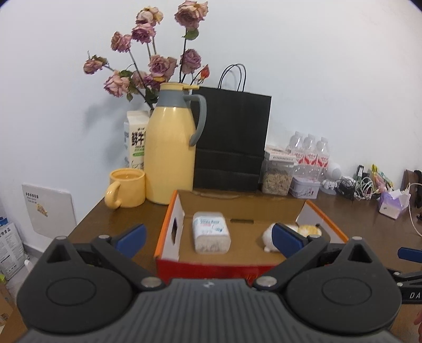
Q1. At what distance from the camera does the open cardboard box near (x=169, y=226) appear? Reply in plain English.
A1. I'd estimate 31.1cm.

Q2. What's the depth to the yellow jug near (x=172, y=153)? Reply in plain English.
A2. It's roughly 47.6cm from the lens.

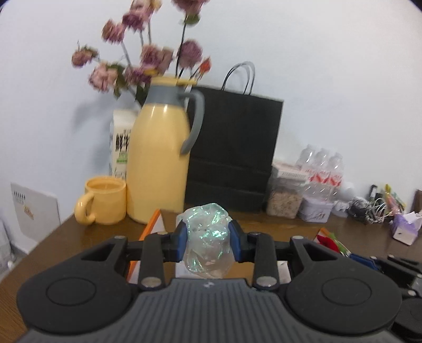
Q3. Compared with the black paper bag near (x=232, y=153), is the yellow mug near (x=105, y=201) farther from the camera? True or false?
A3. false

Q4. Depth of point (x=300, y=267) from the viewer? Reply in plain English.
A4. Approximately 7.0cm.

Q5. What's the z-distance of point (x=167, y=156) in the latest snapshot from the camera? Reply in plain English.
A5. Roughly 38.2cm from the viewpoint.

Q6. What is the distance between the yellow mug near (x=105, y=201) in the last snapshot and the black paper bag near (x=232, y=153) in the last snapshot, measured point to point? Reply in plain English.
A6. The distance is about 33.8cm.

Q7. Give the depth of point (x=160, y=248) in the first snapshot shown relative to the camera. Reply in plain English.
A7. Approximately 24.2cm.

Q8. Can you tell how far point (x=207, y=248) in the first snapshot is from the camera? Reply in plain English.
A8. The depth is 34.3cm.

